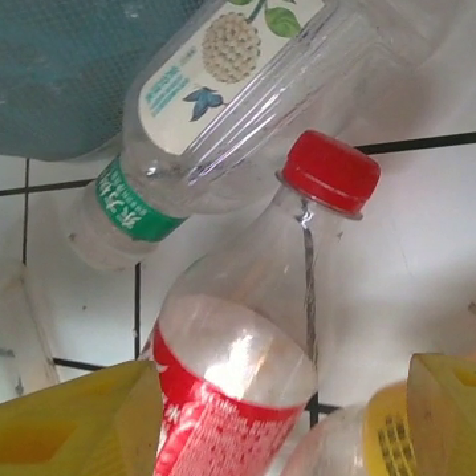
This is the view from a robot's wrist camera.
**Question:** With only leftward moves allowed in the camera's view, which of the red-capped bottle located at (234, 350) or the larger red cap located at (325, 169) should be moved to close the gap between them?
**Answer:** the larger red cap

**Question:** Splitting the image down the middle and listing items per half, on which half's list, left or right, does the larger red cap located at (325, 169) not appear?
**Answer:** left

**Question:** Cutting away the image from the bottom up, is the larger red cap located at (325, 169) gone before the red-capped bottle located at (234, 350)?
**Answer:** no

